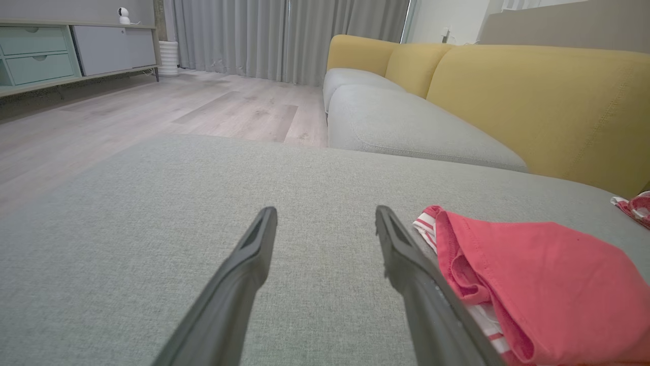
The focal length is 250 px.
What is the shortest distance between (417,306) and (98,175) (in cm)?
41.3

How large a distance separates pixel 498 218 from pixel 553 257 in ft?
0.36

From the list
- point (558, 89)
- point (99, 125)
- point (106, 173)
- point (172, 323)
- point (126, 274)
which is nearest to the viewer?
point (172, 323)

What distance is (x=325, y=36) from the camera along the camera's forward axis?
10.856 feet

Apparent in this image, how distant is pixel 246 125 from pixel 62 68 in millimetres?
1231

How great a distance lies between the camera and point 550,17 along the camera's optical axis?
108.2 cm

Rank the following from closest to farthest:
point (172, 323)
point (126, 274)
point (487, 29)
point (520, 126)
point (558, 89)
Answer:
point (172, 323)
point (126, 274)
point (558, 89)
point (520, 126)
point (487, 29)

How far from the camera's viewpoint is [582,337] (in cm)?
15.9

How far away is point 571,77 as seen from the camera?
674 mm

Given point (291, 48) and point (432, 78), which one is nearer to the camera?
point (432, 78)

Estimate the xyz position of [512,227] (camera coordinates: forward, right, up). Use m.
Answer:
(0.248, 0.191, -0.034)

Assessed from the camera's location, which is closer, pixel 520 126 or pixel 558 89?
pixel 558 89

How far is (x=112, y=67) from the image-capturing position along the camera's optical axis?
6.271 ft

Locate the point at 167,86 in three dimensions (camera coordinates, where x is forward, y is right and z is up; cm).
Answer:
(240.5, -155.5, 105.8)

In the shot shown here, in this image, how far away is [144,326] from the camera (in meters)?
0.17

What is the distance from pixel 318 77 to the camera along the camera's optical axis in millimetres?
3561

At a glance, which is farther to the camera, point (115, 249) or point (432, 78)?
point (432, 78)

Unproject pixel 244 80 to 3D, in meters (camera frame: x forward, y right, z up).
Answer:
(3.266, -1.070, 1.507)

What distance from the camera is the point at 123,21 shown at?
2.12m

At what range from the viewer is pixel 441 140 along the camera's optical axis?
724mm

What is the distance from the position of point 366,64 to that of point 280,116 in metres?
1.29

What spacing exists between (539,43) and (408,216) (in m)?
1.47

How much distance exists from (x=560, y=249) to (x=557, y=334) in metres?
0.10
